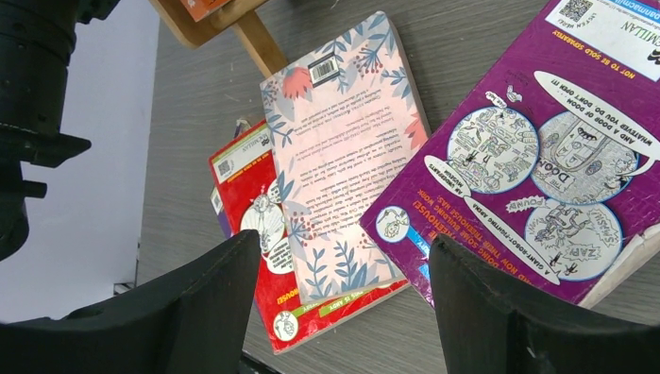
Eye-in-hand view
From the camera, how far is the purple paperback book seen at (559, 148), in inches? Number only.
8.3
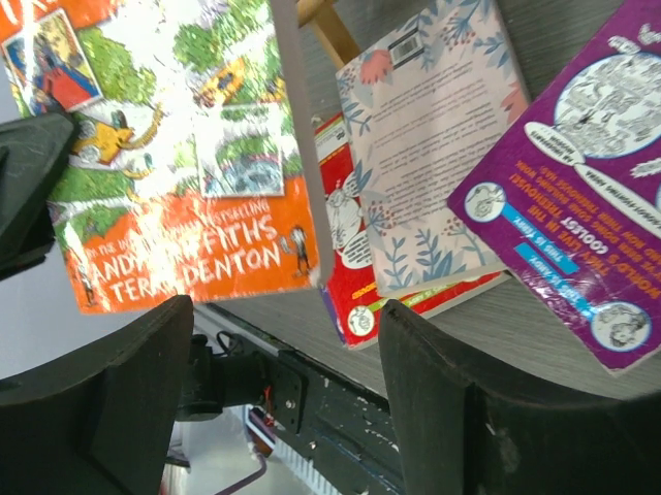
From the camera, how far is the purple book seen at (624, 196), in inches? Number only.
8.7
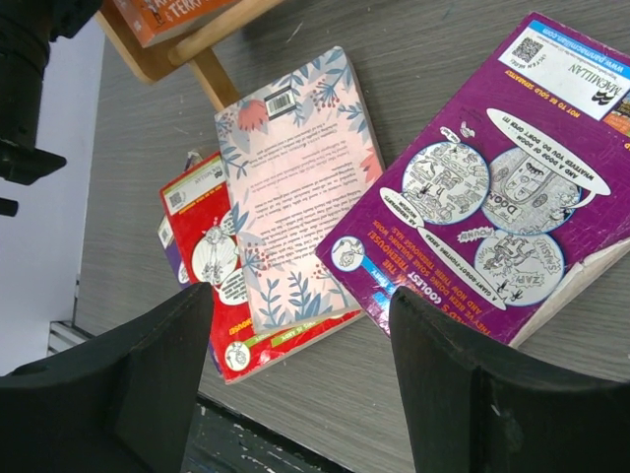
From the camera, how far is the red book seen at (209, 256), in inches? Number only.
14.7
